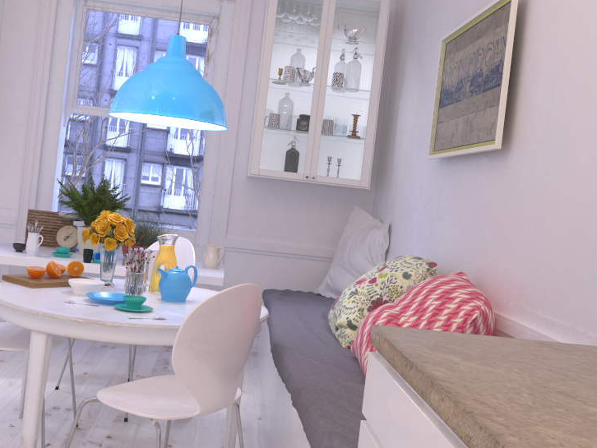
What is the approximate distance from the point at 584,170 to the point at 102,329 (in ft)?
5.46

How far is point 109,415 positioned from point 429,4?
2.90 meters

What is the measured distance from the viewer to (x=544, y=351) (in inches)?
64.5

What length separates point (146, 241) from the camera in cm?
446

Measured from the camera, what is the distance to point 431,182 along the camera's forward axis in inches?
153

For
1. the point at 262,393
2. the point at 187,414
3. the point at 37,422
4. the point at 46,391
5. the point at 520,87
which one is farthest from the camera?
the point at 262,393

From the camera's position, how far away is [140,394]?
2.37 m

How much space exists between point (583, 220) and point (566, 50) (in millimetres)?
618

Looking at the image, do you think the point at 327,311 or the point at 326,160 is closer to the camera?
the point at 327,311

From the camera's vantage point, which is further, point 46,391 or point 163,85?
point 46,391

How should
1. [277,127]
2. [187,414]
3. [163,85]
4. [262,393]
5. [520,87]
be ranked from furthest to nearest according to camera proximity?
[277,127] > [262,393] > [163,85] > [520,87] > [187,414]

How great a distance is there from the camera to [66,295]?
2.93 metres

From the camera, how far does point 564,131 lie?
239 cm

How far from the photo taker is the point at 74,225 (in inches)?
186

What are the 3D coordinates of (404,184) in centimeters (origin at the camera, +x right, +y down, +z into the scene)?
(65, -24, 447)

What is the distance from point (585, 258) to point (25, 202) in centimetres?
400

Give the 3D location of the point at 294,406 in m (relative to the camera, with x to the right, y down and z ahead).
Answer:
(-0.01, 0.63, 2.52)

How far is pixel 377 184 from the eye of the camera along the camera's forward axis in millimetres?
5282

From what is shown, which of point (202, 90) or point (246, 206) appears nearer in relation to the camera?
point (202, 90)

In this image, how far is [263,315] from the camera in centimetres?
300

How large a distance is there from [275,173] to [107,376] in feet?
5.48

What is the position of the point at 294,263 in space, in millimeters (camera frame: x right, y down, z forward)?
(-27, 285, 5273)

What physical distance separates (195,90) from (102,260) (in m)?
0.87
